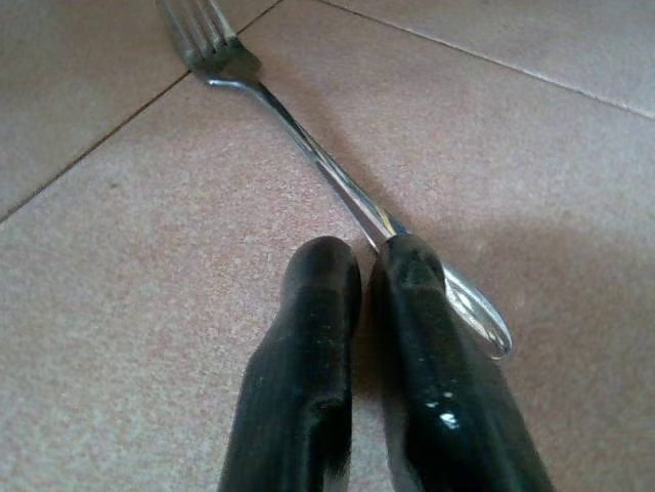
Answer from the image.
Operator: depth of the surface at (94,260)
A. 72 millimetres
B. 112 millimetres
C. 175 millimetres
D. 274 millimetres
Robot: B. 112 millimetres
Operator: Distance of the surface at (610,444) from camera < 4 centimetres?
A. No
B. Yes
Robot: A. No
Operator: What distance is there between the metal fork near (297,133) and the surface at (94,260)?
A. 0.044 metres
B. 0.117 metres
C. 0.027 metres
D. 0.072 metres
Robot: D. 0.072 metres
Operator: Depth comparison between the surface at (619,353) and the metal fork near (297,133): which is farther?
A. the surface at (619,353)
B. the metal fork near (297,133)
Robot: B. the metal fork near (297,133)
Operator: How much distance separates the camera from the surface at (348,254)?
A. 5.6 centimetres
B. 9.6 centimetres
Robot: B. 9.6 centimetres
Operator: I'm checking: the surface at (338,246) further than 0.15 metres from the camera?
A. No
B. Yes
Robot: A. No
